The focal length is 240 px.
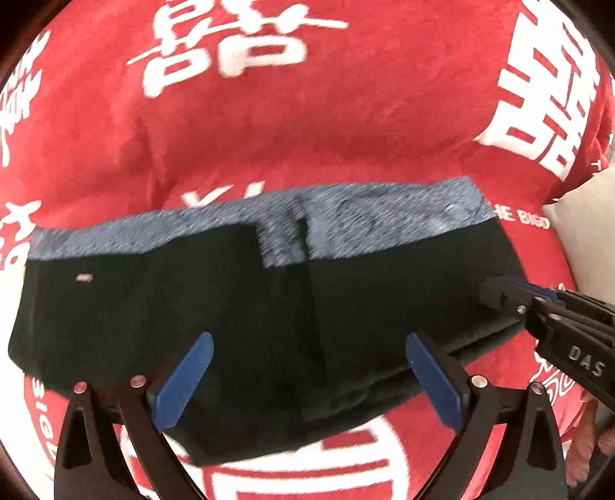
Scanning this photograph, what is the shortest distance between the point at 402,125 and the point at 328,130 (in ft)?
0.237

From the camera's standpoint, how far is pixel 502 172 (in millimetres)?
234

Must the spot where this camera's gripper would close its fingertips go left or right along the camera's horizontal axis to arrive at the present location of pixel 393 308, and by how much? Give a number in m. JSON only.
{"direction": "right", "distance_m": 0.054}

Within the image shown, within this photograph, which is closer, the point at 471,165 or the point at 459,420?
the point at 459,420

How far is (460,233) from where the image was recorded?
16.9 cm

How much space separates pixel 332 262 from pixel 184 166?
0.601 feet

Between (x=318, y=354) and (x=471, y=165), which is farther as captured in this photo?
(x=471, y=165)

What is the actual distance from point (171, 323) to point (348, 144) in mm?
221

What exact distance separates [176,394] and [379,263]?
14.0cm

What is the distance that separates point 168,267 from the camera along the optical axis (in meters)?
0.169

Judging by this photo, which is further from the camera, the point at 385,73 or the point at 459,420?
the point at 385,73

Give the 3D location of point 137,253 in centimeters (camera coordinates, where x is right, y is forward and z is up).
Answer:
(-15.5, 17.4, 0.9)

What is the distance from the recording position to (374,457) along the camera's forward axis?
0.419 ft

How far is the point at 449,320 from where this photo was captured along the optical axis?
5.47 inches

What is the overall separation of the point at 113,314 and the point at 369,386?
0.208 m

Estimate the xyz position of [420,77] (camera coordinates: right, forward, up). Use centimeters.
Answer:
(9.3, 13.8, 15.6)

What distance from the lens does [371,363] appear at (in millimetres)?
128

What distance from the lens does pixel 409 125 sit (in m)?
0.186

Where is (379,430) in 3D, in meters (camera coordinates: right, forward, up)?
(0.051, 0.136, -0.122)

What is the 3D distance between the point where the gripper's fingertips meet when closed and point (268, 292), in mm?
41

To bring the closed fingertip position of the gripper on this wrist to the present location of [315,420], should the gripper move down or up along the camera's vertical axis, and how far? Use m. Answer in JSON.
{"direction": "down", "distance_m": 0.060}

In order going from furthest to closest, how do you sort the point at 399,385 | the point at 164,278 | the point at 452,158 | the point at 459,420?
the point at 452,158 → the point at 164,278 → the point at 399,385 → the point at 459,420

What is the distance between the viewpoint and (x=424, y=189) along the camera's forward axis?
7.32 inches

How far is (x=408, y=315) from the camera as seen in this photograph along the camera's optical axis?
142 mm

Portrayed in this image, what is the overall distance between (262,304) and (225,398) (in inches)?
2.73

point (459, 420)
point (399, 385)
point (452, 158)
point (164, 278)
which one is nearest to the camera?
point (459, 420)

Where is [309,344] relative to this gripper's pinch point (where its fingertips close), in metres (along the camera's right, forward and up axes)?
(0.000, 0.009, -0.015)
